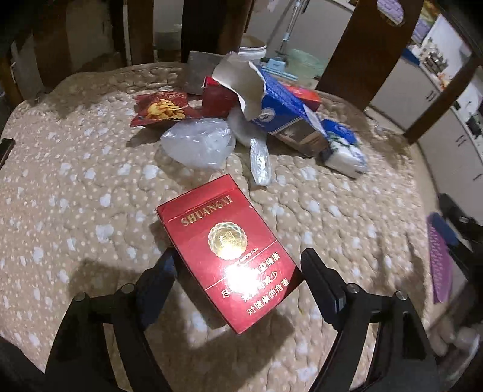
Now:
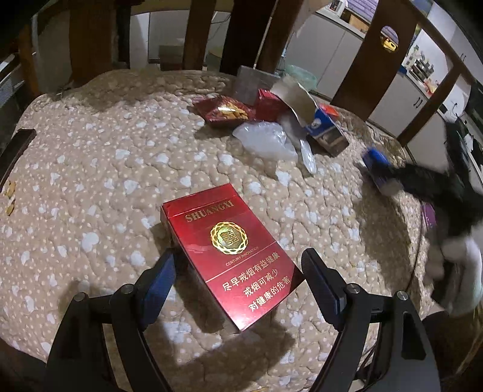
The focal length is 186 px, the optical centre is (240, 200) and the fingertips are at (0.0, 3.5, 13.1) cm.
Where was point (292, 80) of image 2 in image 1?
[243, 60]
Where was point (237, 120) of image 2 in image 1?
[169, 120]
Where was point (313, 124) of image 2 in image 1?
[262, 116]
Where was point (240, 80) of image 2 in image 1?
[191, 67]
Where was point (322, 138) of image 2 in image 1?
[285, 134]
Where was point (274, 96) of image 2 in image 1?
[216, 83]
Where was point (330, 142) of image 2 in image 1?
[299, 139]
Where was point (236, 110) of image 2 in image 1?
[168, 108]
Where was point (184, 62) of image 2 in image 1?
[132, 57]
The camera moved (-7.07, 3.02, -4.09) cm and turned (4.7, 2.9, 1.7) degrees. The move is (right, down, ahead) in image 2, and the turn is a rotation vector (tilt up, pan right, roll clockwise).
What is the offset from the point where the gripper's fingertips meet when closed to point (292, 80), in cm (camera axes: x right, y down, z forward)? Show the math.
Same point in image 1: (243, 60)
Lens distortion: too large to triangulate
Depth ≈ 17.7 cm
Right of the camera ≈ 6.0 cm
Down from the camera ≈ -13.9 cm
Offset = (right, down, depth) − fingertips = (6.0, -13.9, 17.7) − (0.0, 3.5, 13.1) = (6.0, -17.4, 4.6) cm
Between the fingers? no
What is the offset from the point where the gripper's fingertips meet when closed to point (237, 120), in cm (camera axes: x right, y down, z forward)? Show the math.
Same point in image 1: (169, 120)
Lens distortion: too large to triangulate
Depth ≈ 19.0 cm
Right of the camera ≈ -0.3 cm
Down from the camera ≈ -8.8 cm
Offset = (right, down, depth) − fingertips = (-0.3, -8.8, 19.0) − (0.0, 3.5, 13.1) = (-0.3, -12.3, 5.9) cm
Between the fingers? no
